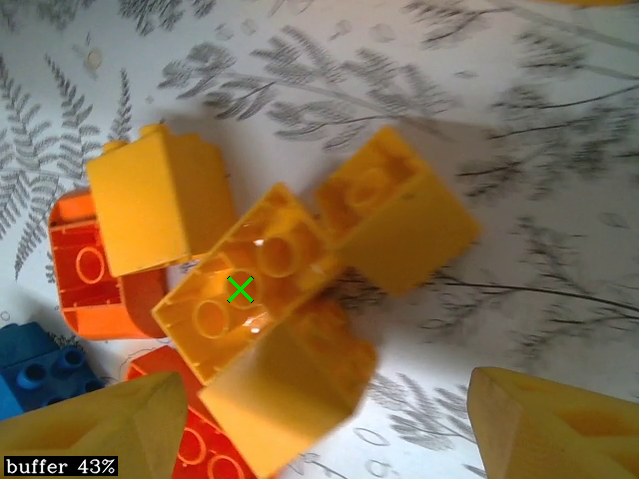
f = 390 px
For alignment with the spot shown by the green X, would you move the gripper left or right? Left
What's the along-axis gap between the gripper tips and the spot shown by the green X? 3.5 cm
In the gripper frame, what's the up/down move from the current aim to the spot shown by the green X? 0.6 cm up
